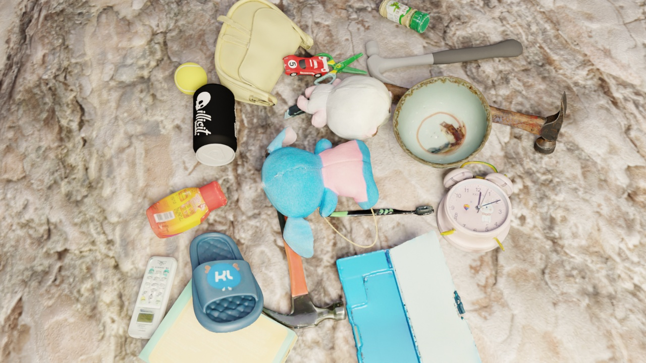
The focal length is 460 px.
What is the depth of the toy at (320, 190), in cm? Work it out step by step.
Opposite edges: (294, 132), (295, 253)
Physical span: about 19.9 cm
Span in the image = sqrt((295 - 294)^2 + (253 - 132)^2) = 121 px
Depth = focal length * physical span / span in the image = 460 * 19.9 / 121 = 75.7 cm
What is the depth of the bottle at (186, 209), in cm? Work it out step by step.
Opposite edges: (150, 226), (222, 190)
Physical span: about 14.1 cm
Span in the image = sqrt((222 - 150)^2 + (226 - 190)^2) = 80 px
Depth = focal length * physical span / span in the image = 460 * 14.1 / 80 = 81.1 cm
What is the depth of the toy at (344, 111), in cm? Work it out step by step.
Opposite edges: (296, 103), (391, 103)
Physical span: about 17.7 cm
Span in the image = 391 - 296 = 95 px
Depth = focal length * physical span / span in the image = 460 * 17.7 / 95 = 85.7 cm
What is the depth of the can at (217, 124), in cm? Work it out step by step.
Opposite edges: (215, 83), (214, 166)
Physical span: about 15.7 cm
Span in the image = sqrt((215 - 214)^2 + (166 - 83)^2) = 83 px
Depth = focal length * physical span / span in the image = 460 * 15.7 / 83 = 87.0 cm
